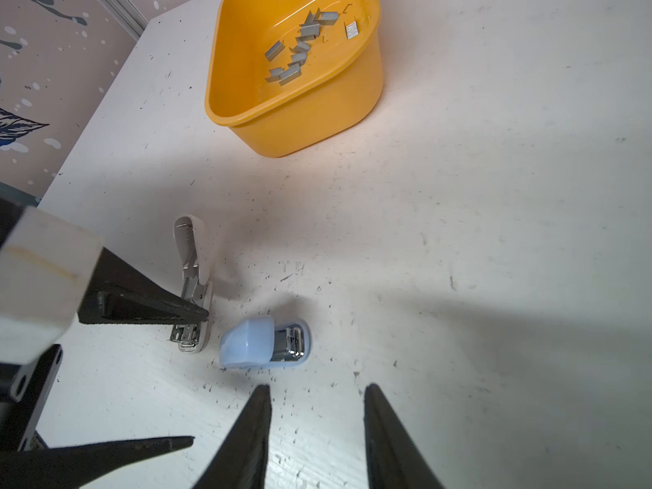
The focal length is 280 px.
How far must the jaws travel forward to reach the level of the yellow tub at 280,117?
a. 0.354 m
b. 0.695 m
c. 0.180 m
c
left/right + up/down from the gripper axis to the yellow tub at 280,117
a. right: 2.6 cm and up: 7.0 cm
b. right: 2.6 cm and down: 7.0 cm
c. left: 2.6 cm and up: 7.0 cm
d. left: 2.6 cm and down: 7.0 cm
c
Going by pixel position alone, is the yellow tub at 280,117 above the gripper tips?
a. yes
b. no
a
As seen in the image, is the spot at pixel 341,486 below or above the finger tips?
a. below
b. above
a
